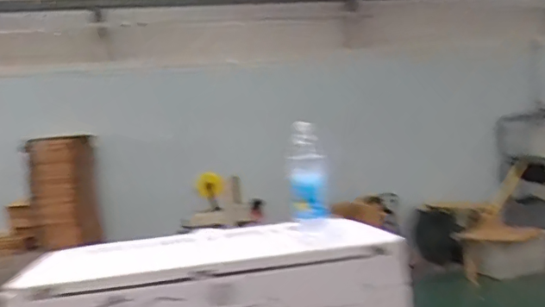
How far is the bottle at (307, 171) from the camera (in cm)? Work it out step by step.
Edges: (301, 121), (313, 219)
Real size ≈ 20.6 cm
Apparent size = √((313 - 301)² + (219 - 121)²) = 99 px
Focal length ≈ 520 px
Distance = focal length · real size / apparent size = 520 · 20.6 / 99 = 108.2 cm
